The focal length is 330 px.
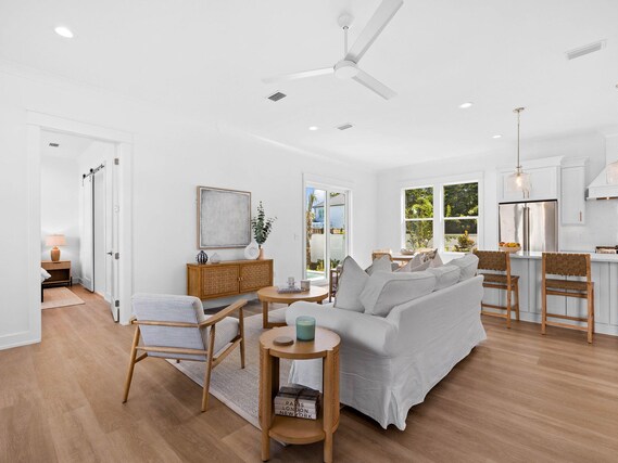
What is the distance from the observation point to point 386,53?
3.02m

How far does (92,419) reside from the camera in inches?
79.7

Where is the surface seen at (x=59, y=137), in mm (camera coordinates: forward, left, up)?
(5439, 4203, 1589)

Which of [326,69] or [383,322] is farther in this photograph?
[326,69]

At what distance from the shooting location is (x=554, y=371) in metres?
2.77

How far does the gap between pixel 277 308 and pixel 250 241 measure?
119 cm

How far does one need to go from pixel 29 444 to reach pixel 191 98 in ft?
11.8

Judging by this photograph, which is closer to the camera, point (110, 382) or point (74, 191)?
point (110, 382)

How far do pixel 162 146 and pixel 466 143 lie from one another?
17.0 feet

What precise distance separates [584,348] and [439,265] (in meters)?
1.73

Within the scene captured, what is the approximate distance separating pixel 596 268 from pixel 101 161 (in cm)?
724

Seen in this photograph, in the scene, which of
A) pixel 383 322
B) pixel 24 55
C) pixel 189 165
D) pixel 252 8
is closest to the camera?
pixel 383 322

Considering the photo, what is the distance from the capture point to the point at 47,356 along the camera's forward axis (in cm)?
302

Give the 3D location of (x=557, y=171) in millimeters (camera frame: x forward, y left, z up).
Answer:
(5553, -4166, 1002)

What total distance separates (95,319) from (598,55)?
20.6 feet

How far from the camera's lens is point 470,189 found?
6987mm

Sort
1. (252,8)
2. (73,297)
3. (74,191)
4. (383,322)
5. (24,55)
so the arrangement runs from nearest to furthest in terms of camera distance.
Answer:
(383,322) → (252,8) → (24,55) → (73,297) → (74,191)

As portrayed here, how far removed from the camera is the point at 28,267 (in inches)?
131

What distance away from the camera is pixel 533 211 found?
5.71 meters

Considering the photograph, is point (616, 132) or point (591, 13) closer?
point (591, 13)

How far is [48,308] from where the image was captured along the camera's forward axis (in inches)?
187

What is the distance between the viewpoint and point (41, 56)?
120 inches

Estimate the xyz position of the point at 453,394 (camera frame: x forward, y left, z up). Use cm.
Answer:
(237, -104, -117)
